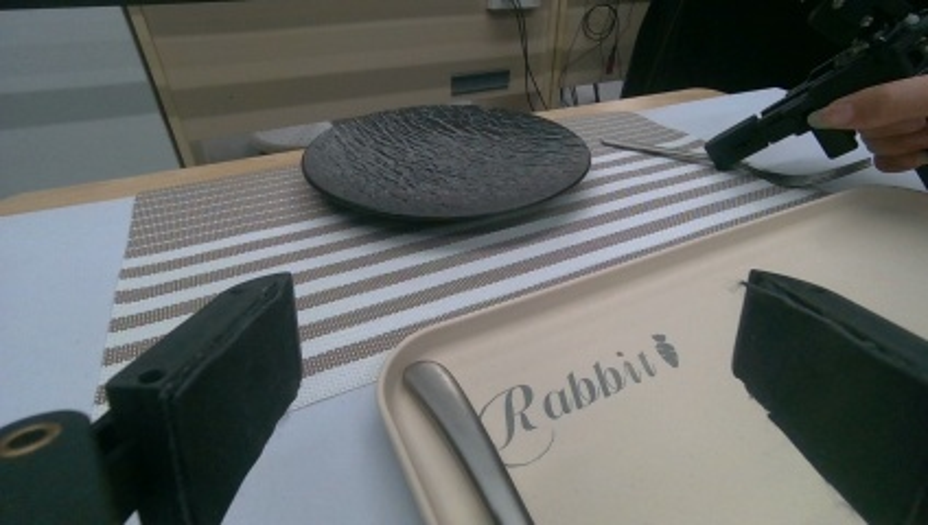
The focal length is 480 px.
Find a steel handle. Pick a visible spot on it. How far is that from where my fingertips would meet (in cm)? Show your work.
Where the fingertips would meet: at (505, 293), depth ≈ 11.4 cm
Steel handle: at (465, 445), depth ≈ 16.6 cm
Ahead = object depth - fingertip depth = 16.6 - 11.4 = 5.2 cm
Right of the fingertips ≈ -1.0 cm
Down from the fingertips ≈ 5.7 cm
Straight-line distance = sqrt(ahead^2 + right^2 + down^2) = sqrt(5.2^2 + (-1.0)^2 + 5.7^2) = 7.8 cm
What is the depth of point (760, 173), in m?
0.37
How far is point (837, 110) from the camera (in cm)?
29.6
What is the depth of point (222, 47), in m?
1.19
